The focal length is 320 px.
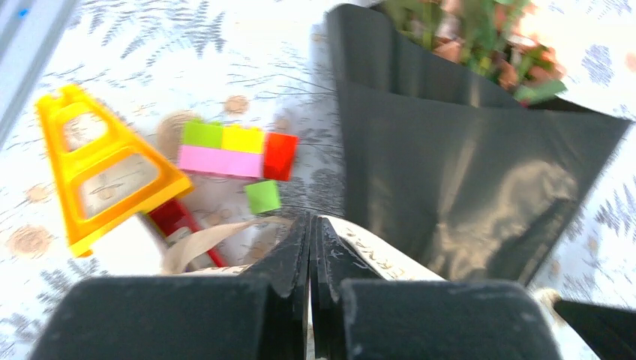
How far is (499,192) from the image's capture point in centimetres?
22.5

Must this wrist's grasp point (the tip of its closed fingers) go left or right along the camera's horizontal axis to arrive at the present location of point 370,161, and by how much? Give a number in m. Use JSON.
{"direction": "right", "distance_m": 0.036}

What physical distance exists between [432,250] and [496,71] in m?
0.173

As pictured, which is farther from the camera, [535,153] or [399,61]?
[399,61]

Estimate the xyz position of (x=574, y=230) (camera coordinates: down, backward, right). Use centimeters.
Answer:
(5.4, -36.8, 29.5)

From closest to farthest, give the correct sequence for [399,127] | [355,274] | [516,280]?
1. [355,274]
2. [399,127]
3. [516,280]

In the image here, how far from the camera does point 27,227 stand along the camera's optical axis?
0.249 m

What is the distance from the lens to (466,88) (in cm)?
25.4

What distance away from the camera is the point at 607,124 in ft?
0.751

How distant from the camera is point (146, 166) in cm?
27.0

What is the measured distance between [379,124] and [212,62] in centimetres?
17.6

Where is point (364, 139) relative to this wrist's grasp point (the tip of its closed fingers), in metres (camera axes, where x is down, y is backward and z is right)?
(-0.048, -0.063, 0.031)

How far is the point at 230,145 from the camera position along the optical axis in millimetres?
260

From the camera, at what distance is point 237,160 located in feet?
0.852

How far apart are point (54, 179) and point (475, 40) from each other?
1.159 feet

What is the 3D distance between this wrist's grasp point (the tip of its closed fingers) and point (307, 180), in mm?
156

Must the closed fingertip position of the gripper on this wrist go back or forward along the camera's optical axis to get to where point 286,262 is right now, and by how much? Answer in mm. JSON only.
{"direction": "back", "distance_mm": 61}

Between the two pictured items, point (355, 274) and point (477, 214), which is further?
point (477, 214)

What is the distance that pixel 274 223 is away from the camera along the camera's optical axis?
0.290 meters

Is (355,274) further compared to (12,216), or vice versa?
(12,216)

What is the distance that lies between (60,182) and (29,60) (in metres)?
0.126

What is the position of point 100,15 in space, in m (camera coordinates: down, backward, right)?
(-0.146, -0.278, -0.191)

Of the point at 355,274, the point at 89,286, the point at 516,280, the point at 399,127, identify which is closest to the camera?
the point at 89,286

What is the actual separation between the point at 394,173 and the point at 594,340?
0.868ft

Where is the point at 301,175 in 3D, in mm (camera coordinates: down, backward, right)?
(-8, -303, -17)

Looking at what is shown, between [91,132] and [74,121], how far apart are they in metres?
0.015

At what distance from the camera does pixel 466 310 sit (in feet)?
0.102
